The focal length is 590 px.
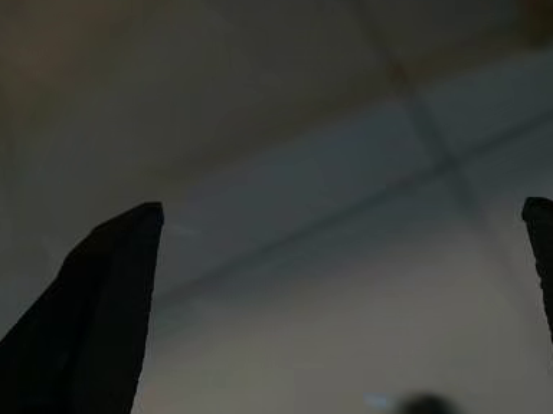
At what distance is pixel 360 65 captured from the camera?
0.82 metres

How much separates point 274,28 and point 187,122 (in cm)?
19.4

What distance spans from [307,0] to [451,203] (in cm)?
37.7

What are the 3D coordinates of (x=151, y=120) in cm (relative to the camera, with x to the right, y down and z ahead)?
(-18.7, -13.3, 87.2)

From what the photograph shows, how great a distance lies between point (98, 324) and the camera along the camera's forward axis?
7.9 cm

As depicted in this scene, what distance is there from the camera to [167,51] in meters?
0.89

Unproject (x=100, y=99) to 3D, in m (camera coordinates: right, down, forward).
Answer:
(-0.275, -0.169, 0.901)

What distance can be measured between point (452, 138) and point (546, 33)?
0.21m

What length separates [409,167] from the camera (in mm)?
760

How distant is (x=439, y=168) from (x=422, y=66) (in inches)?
6.15

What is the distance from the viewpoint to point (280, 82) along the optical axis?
2.750ft

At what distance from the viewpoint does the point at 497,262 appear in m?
0.69

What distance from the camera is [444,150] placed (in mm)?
754

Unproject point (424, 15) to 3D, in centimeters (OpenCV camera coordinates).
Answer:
(21.5, -28.0, 81.1)

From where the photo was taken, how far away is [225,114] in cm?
84.8

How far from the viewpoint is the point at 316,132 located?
812 mm

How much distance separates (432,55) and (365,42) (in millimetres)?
99

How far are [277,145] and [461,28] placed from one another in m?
0.31
